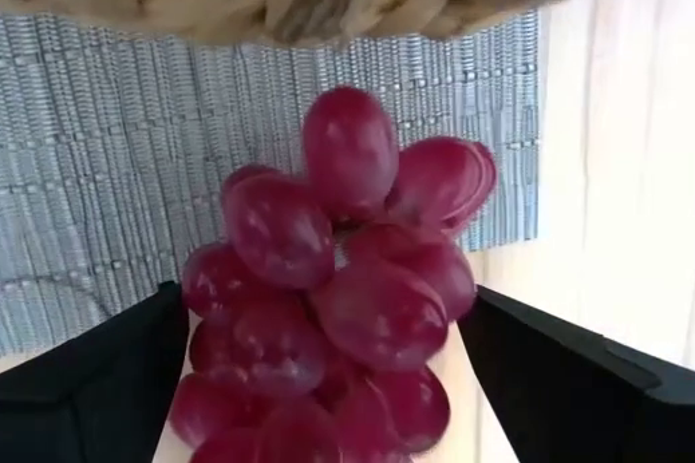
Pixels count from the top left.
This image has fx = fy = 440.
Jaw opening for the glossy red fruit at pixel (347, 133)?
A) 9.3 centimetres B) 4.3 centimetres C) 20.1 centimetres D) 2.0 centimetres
D
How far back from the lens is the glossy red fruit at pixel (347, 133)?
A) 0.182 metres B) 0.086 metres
B
